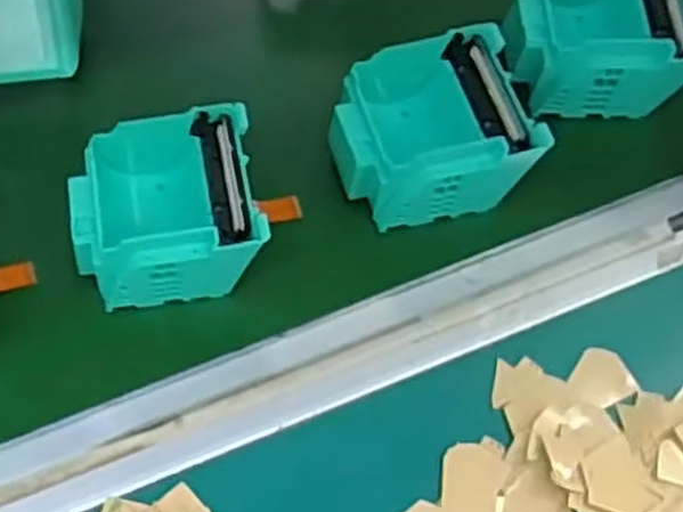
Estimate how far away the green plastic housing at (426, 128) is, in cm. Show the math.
Endpoints: (339, 180), (546, 123)
Physical span ≈ 9.6 cm
Span in the image = √((546 - 339)² + (180 - 123)²) = 215 px
Focal length ≈ 860 px
Depth = focal length · physical span / span in the image = 860 · 9.6 / 215 = 38.4 cm
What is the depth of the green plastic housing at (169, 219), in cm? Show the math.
Endpoints: (74, 254), (266, 215)
Physical span ≈ 8.5 cm
Span in the image = √((266 - 74)² + (254 - 215)²) = 196 px
Depth = focal length · physical span / span in the image = 860 · 8.5 / 196 = 37.3 cm
